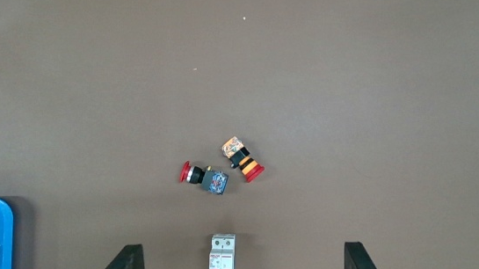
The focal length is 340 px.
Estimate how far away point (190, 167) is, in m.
0.571
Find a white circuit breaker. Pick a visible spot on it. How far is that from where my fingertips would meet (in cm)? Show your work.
Where the fingertips would meet: pixel (244, 249), depth ≈ 16.4 cm
White circuit breaker: pixel (222, 255), depth ≈ 52.5 cm
Forward = object depth - fingertip depth = 52.5 - 16.4 = 36.1 cm
Right of the fingertips ≈ -5.7 cm
Down from the fingertips ≈ 14.2 cm
Total distance = √(forward² + right² + down²) = √(36.1² + (-5.7)² + 14.2²) = 39.2 cm
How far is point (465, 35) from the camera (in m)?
0.627
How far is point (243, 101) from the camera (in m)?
0.605
